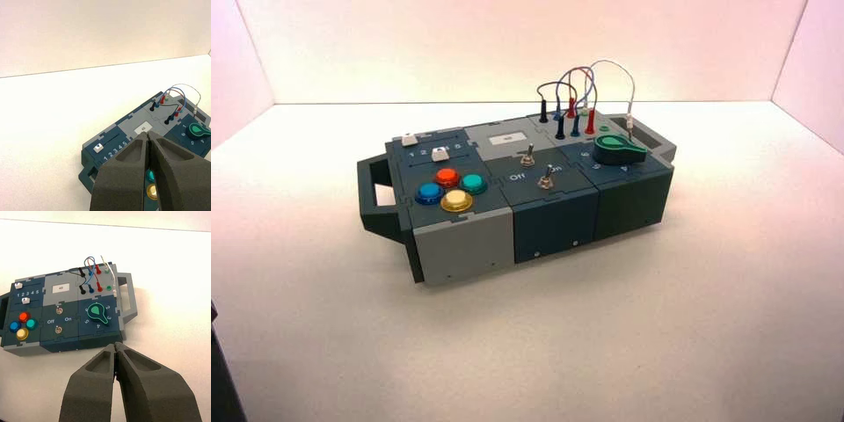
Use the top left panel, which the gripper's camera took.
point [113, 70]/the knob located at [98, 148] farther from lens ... point [113, 70]
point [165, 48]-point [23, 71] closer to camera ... point [23, 71]
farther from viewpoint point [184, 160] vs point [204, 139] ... point [204, 139]
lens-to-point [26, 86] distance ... 65.6 cm
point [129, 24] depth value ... 63.9 cm
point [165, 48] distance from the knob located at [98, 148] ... 55.1 cm
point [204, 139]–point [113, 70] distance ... 42.0 cm
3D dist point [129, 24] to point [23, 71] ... 38.0 cm
